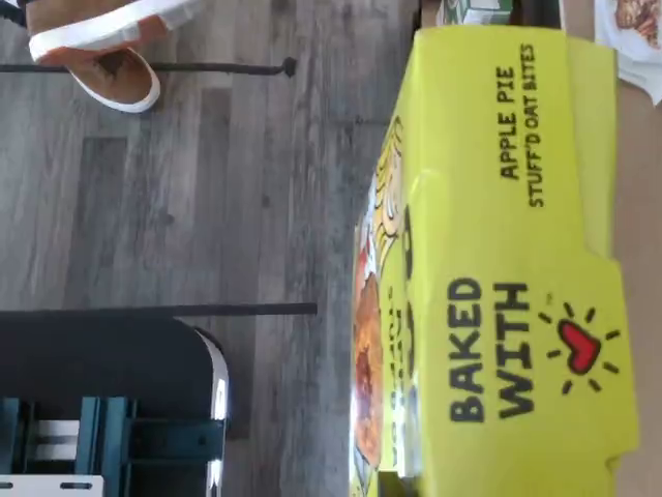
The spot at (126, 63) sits 1.13 m from the camera.
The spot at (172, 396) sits 0.68 m from the camera.
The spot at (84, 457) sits 0.61 m from the camera.
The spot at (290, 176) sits 1.12 m from the camera.
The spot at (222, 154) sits 1.13 m from the camera.
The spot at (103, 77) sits 1.12 m from the camera.
